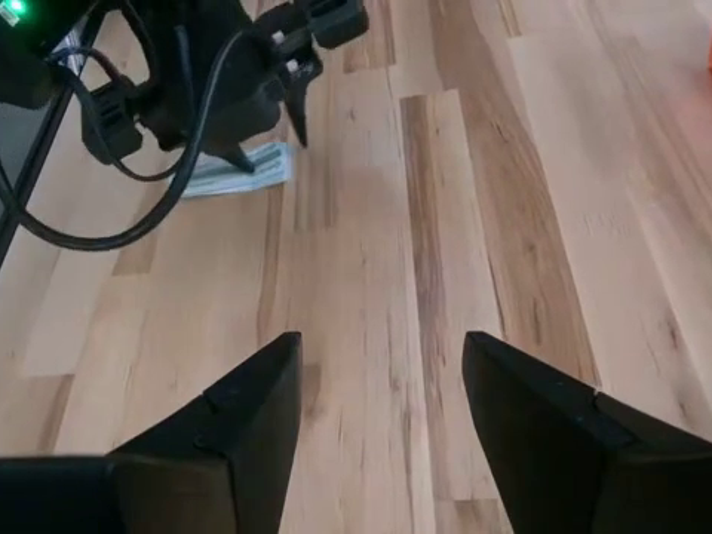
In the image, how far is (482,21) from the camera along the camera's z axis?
15.52 inches

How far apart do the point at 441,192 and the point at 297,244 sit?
0.331ft

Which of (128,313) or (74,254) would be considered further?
(74,254)

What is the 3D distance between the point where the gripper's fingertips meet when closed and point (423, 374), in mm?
158

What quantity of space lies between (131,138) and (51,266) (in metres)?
0.14

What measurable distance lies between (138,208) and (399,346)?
0.756 ft

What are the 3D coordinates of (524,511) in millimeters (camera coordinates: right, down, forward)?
(28, 40, 79)

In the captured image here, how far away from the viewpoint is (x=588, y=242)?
0.28 metres

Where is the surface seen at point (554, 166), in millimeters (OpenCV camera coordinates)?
(127, -64, 311)

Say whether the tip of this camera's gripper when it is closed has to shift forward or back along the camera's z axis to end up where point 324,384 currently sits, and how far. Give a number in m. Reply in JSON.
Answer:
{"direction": "forward", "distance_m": 0.158}

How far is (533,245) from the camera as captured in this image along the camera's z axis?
286 mm

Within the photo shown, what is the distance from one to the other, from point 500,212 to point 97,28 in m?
0.48

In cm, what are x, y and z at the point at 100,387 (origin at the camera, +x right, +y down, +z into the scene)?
(-15.9, 7.5, 29.2)

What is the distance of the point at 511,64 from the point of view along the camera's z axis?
363 mm

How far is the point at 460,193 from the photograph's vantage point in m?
0.31

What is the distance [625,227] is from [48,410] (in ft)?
1.20

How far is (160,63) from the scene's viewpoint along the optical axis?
9.94 inches

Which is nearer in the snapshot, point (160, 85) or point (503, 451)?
point (503, 451)

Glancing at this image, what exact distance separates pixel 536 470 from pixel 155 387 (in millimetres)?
261

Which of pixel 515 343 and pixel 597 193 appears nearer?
pixel 515 343

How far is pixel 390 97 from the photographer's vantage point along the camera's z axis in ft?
1.22

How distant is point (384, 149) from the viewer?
34.5 centimetres

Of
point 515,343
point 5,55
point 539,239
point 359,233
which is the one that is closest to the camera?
point 5,55

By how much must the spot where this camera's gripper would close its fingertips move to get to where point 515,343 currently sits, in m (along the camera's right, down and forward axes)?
(0.077, 0.023, 0.149)

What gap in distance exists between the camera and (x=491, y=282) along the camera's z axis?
0.915ft

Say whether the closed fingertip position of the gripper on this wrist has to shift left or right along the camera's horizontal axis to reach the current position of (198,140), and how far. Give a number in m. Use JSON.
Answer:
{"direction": "left", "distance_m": 0.085}

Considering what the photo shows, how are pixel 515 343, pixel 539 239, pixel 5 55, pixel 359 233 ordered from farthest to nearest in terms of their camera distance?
pixel 359 233 > pixel 539 239 > pixel 515 343 > pixel 5 55
